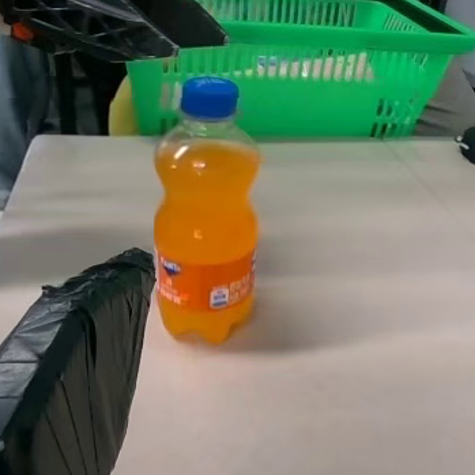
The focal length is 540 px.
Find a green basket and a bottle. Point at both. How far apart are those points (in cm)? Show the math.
Green basket: pixel (353, 85), depth ≈ 60.7 cm
Bottle: pixel (207, 159), depth ≈ 28.7 cm
Offset in the image plane ≈ 17.6 cm
Depth offset = 60.7 - 28.7 = 32.0 cm
Distance = sqrt(offset in the image plane^2 + depth offset^2) = sqrt(17.6^2 + 32.0^2) = 36.5 cm
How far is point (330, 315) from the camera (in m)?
0.354
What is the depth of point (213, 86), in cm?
27.7
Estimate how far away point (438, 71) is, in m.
0.615
